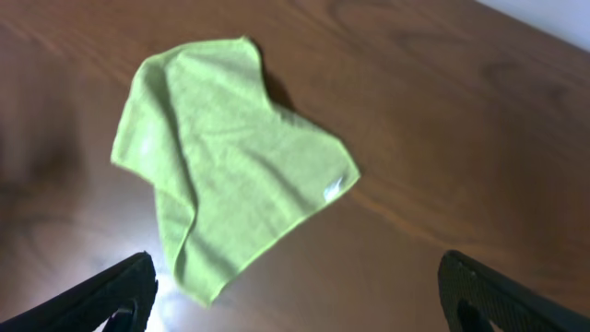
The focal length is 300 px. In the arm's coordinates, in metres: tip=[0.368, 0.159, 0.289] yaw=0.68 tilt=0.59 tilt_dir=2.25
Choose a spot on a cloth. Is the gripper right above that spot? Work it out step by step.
Cloth: pixel (244, 167)
Going straight down, the gripper lands at: (292, 228)
Offset right in the image: about -0.065 m
Offset up in the image: about 0.079 m
Image right, in the arm's axes = (cos(yaw), sin(yaw)) = (cos(0.68), sin(0.68)) = (0.778, 0.629)
Image up, in the arm's axes = (-sin(yaw), cos(yaw)) = (-0.629, 0.778)
Move = offset right * image right + offset up * image up = -0.065 * (0.778, 0.629) + 0.079 * (-0.629, 0.778) = (-0.100, 0.021) m
Target = tip + move = (0.368, 0.159) + (-0.100, 0.021) = (0.268, 0.180) m
Distance to move = sqrt((-0.100)^2 + 0.021^2) = 0.102 m
Lined up (within 0.02 m)? 0.102 >= 0.02, so no
